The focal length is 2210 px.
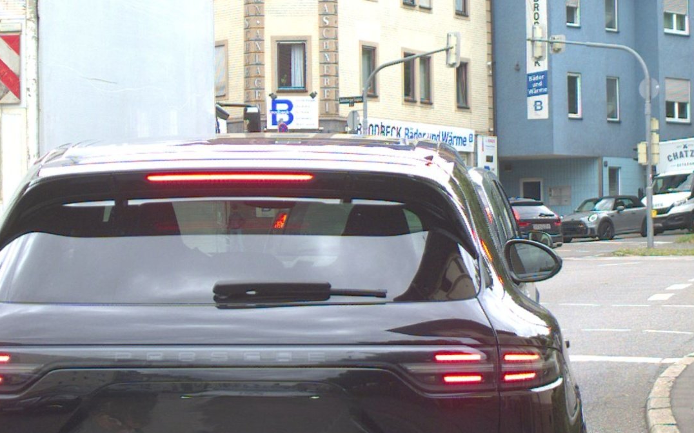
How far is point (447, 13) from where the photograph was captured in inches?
2945

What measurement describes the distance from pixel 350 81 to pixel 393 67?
289 cm

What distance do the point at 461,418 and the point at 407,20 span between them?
6705cm

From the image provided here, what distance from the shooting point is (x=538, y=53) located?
78558mm

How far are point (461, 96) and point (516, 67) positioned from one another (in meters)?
4.23

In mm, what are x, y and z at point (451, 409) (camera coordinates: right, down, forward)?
(266, 487, 5612)

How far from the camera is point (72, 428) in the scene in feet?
18.5

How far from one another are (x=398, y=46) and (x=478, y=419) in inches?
2616

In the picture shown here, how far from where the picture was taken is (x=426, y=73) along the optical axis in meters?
77.1

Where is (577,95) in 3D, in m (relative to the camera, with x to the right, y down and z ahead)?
(8.14, -4.26, 78.29)

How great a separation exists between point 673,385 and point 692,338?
528 cm

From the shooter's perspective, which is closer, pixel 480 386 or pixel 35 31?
pixel 480 386

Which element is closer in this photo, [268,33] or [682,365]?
[682,365]

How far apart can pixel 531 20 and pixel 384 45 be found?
31.2 feet

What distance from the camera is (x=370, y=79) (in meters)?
70.1

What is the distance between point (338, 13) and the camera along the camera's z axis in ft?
227

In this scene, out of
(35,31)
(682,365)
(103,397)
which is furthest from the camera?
(682,365)

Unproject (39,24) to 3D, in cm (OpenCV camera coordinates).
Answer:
(-183, -113, 1309)

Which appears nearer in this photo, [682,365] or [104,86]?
[104,86]

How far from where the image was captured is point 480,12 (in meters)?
77.3

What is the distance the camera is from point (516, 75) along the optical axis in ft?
259

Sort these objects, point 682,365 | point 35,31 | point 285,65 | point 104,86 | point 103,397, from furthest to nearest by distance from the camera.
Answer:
point 285,65
point 682,365
point 104,86
point 35,31
point 103,397

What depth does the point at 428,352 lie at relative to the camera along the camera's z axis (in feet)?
18.3
